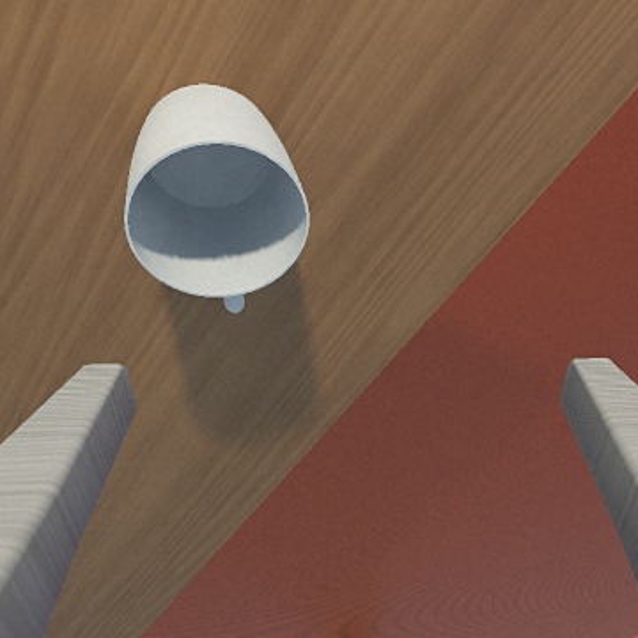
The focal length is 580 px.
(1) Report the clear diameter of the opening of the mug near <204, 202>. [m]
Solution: 0.07 metres
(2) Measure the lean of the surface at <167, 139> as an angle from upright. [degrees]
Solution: 1°
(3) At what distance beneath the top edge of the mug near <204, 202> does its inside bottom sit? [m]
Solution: 0.07 metres
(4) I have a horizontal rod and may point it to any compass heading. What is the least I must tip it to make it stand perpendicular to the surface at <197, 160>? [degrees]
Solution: 90°
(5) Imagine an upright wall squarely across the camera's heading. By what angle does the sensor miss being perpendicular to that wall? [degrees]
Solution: 42°
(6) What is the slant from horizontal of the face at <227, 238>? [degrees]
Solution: 86°
